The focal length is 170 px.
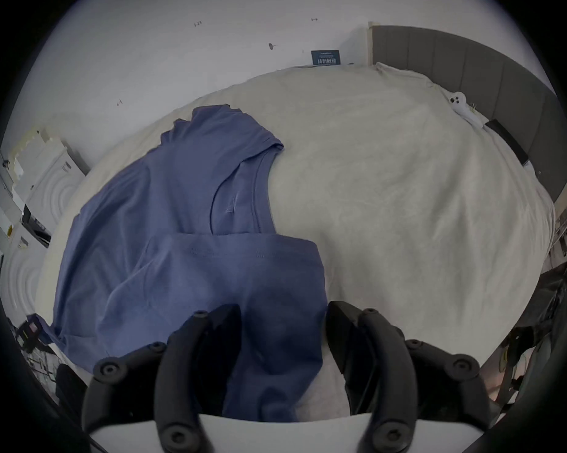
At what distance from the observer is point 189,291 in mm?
164

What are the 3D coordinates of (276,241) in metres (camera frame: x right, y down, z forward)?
(-0.007, 0.015, 0.172)

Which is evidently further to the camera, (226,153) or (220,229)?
(226,153)

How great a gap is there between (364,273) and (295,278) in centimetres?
6.4

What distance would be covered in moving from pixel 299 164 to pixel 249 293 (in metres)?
0.148

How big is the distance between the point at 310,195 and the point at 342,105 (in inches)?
9.57

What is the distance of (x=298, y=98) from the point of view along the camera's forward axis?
1.051 feet

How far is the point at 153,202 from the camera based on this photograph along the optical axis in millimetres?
261

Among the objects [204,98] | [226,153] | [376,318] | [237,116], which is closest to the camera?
[376,318]

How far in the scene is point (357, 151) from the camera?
18.9cm

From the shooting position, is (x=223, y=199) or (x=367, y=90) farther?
(x=367, y=90)

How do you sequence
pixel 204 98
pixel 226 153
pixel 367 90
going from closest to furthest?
pixel 226 153
pixel 367 90
pixel 204 98

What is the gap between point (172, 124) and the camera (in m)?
0.432

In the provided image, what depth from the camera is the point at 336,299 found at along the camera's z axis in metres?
0.119

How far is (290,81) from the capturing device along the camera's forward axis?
1.470 ft

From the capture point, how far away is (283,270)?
15.8 centimetres

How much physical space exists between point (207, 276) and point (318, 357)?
0.135 metres

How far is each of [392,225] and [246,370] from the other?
187 mm

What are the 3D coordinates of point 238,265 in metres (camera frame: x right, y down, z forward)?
(-0.045, 0.040, 0.169)

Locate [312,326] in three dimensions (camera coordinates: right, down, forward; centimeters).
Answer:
(2.5, 8.8, 13.6)

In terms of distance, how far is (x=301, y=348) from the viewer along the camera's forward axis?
0.128 metres

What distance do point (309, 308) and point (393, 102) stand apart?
1.388 feet

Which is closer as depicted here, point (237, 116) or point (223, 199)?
point (223, 199)
